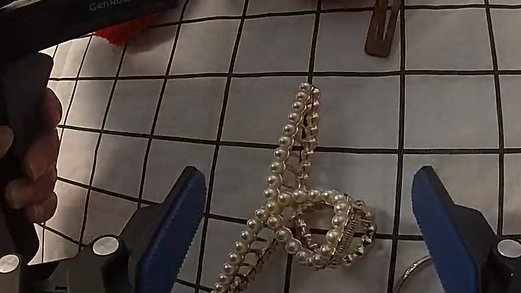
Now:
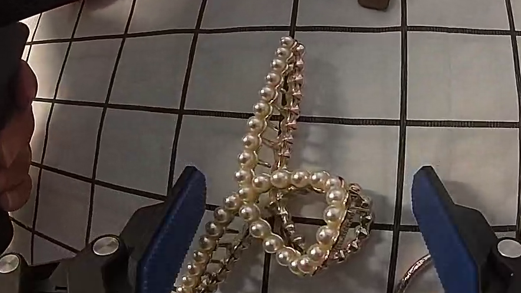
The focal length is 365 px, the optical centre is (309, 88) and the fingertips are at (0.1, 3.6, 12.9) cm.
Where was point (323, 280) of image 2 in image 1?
[335, 282]
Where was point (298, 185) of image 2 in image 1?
[313, 201]
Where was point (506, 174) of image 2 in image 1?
[487, 192]
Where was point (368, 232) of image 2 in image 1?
[371, 240]
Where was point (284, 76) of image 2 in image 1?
[303, 115]
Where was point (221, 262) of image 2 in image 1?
[251, 265]
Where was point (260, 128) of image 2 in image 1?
[284, 157]
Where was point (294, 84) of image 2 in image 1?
[312, 121]
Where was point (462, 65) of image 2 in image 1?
[451, 101]
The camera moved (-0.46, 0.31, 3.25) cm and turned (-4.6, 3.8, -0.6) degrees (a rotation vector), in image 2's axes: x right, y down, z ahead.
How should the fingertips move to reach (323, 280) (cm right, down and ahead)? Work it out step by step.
Same point in image 1: (335, 282)
Lens distortion: too large to triangulate
Estimated depth: about 12.3 cm
Right of the camera: about 0.5 cm
Down from the camera: about 7.2 cm
From the fingertips = (right, down, depth) - fingertips = (0.5, 7.2, 12.3) - (0.1, 3.6, 12.9) = (0.4, 3.6, -0.6) cm
Between the fingers? no
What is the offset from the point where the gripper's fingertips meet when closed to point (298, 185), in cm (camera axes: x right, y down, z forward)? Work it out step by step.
Same point in image 1: (313, 201)
Lens distortion: small
Corrected for the turn = (313, 201) rotated by (4.6, -3.8, 0.6) degrees = (288, 170)
Disparity in y = 170 - 185 = -15 px
Pixels from centre = 170 - 88 = 82 px
Depth = (focal length * move down - pixels from centre * move ahead) / disparity = (365 * 0.31 - 82 * 3.25) / (-15) = (113.15 - 266.5) / (-15) = -153.35 / (-15) = 10.2 cm
Right of the camera = (x - centre x) * depth / focal length = (298 - 309) * 10.2 / 365 = -0.3 cm
Down from the camera = (y - centre y) * depth / focal length = (185 - 88) * 10.2 / 365 = 2.7 cm
From the fingertips = (right, down, depth) - fingertips = (-0.3, 2.7, 10.2) - (0.1, 3.6, 12.9) = (-0.4, -0.9, -2.7) cm
Between the fingers? maybe
